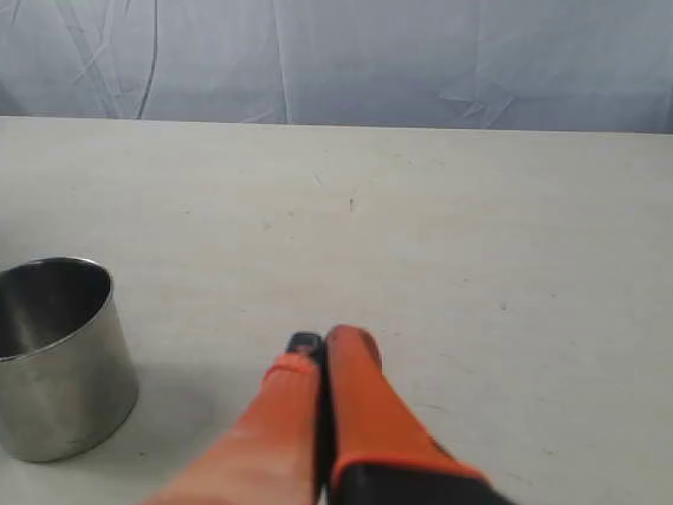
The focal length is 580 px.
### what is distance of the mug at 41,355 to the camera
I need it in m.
0.280 meters.

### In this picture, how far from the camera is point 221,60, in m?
0.750 meters.

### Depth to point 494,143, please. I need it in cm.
62.0 centimeters.

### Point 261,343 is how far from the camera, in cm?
39.1 centimeters.

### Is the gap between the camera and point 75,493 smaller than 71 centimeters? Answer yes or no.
Yes.

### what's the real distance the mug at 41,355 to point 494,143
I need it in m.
0.488 meters.

